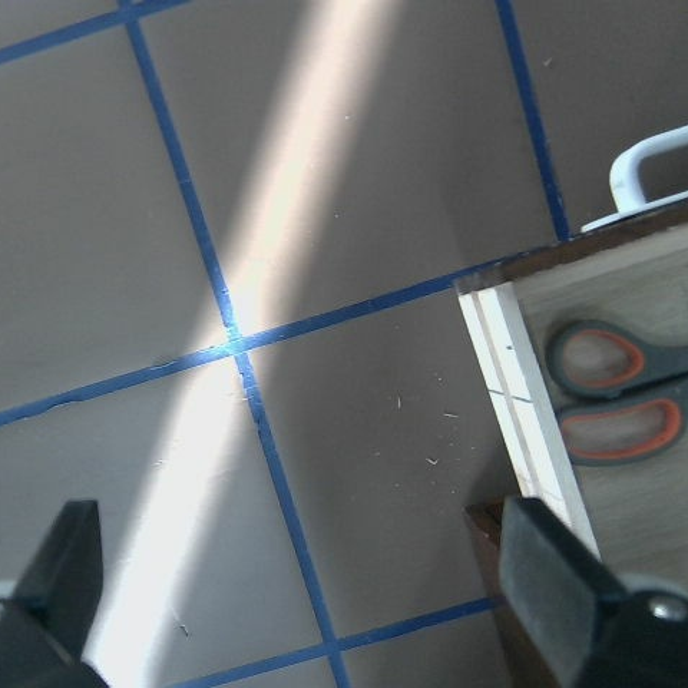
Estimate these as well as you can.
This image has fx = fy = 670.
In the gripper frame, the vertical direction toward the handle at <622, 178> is up.
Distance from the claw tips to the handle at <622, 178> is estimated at 10.1 in.
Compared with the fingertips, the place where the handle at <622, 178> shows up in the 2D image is higher.
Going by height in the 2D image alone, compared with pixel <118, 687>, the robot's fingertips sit higher.
